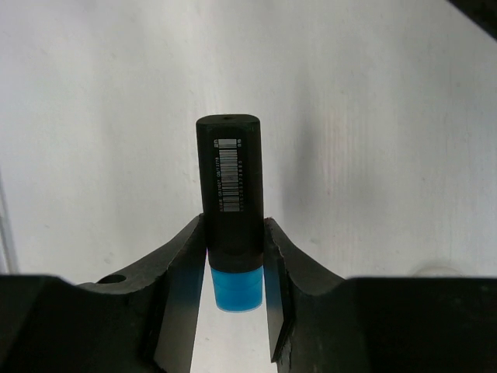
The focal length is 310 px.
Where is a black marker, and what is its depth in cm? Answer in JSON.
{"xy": [228, 139], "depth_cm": 11.2}
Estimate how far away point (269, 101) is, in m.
0.23
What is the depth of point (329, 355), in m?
0.05
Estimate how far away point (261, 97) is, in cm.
22.6
